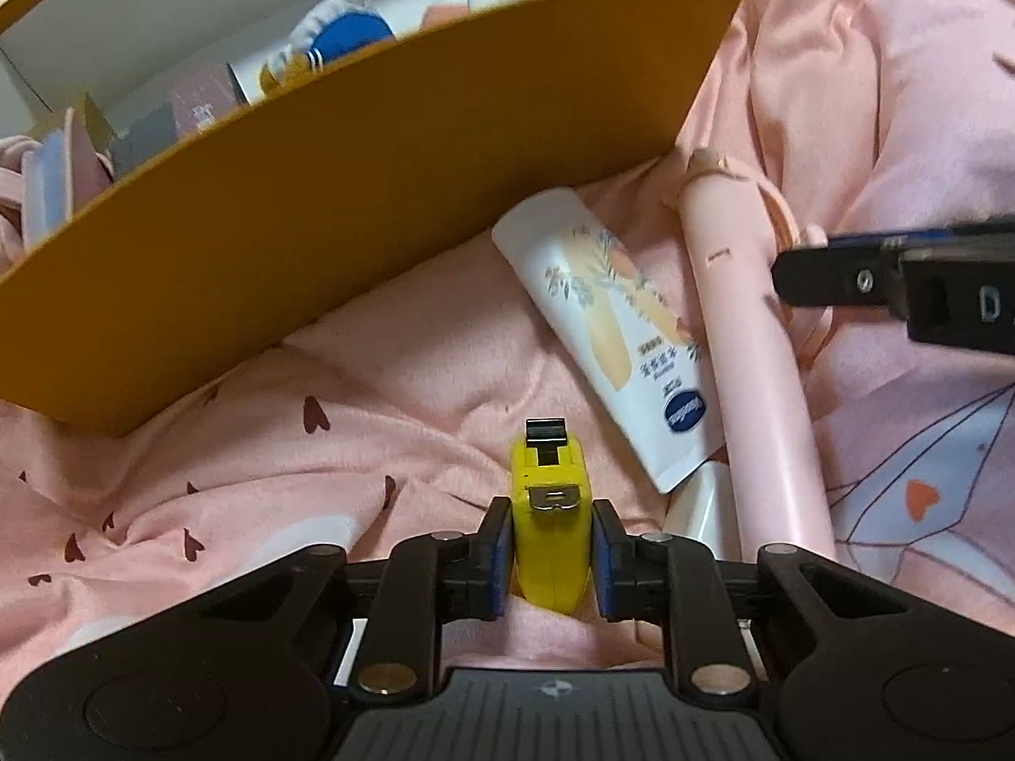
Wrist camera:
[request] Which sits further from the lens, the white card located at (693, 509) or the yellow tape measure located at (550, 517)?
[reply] The white card is farther.
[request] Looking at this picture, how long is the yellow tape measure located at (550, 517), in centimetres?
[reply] Estimated 5.2 cm.
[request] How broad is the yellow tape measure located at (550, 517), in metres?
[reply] Close to 0.018 m.
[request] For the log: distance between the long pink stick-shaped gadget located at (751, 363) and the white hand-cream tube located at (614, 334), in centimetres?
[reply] 4.9 cm or so.
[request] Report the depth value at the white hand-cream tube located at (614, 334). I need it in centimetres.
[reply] It's about 19.5 cm away.
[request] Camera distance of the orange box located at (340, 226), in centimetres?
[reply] It's 17.3 cm away.
